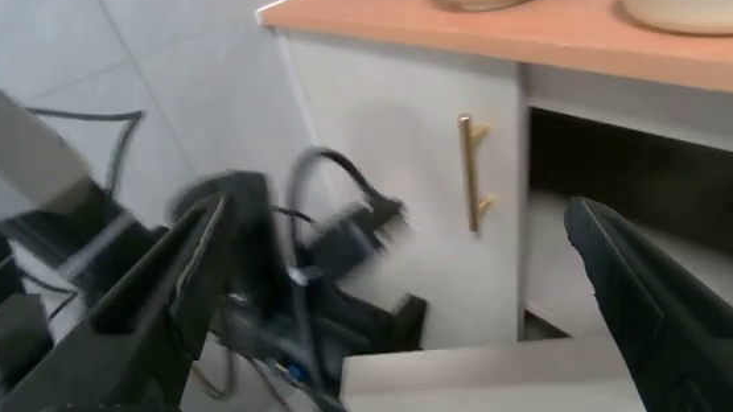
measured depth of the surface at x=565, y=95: 13.8 inches
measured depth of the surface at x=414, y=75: 17.9 inches
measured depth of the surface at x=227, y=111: 25.9 inches
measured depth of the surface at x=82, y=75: 21.4 inches
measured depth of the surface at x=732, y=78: 9.4 inches
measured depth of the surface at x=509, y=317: 23.5 inches
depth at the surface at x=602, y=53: 11.2 inches
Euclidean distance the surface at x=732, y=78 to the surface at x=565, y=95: 4.7 inches
